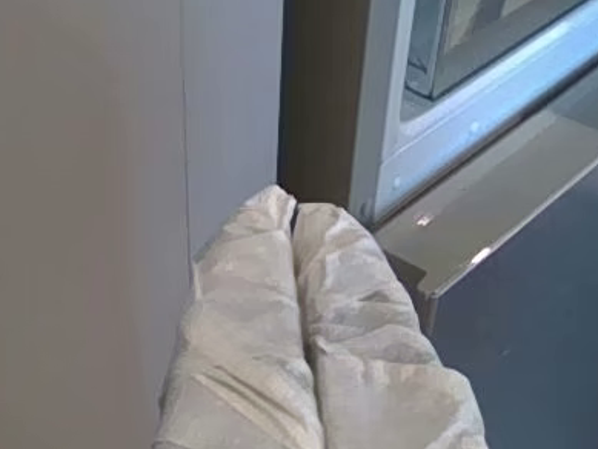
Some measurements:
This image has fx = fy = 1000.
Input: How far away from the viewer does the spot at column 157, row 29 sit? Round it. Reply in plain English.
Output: The distance between the lens and the spot at column 157, row 29 is 42 cm.
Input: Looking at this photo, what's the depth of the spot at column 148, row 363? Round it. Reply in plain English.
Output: As far as I can tell, the spot at column 148, row 363 is 52 cm from the camera.
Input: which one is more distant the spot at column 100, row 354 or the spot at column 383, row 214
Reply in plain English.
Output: Of the spot at column 100, row 354 and the spot at column 383, row 214, the one with the larger depth is the spot at column 383, row 214.
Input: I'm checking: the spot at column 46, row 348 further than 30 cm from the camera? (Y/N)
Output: Y
